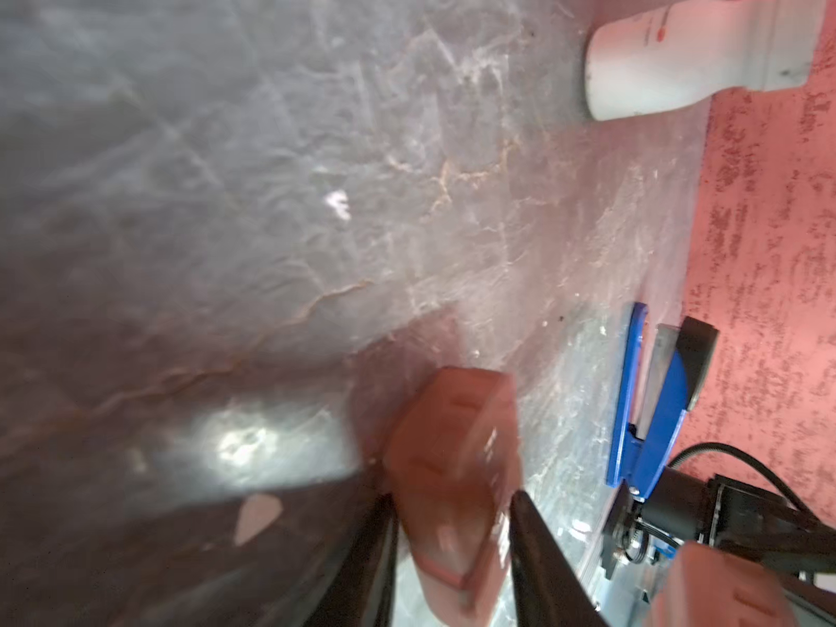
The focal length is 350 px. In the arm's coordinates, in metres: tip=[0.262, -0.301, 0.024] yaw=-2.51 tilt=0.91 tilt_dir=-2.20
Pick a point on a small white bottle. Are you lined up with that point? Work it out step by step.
Small white bottle: pixel (665, 57)
Where the gripper would land, going straight down: (451, 515)
Error right in the picture: about 0.103 m
Error up in the picture: about 0.128 m
Picture right, in the arm's axes = (cos(yaw), sin(yaw)) = (cos(-2.51), sin(-2.51)) = (-0.807, -0.590)
Picture up, in the arm's axes = (-sin(yaw), cos(yaw)) = (0.590, -0.807)
Move = error right * picture right + error up * picture up = 0.103 * (-0.807, -0.590) + 0.128 * (0.590, -0.807) = (-0.008, -0.164) m
Target = tip + move = (0.262, -0.301) + (-0.008, -0.164) = (0.254, -0.465) m
Distance to move = sqrt((-0.008)^2 + (-0.164)^2) = 0.164 m
Lined up (within 0.02 m)? 0.164 >= 0.02, so no
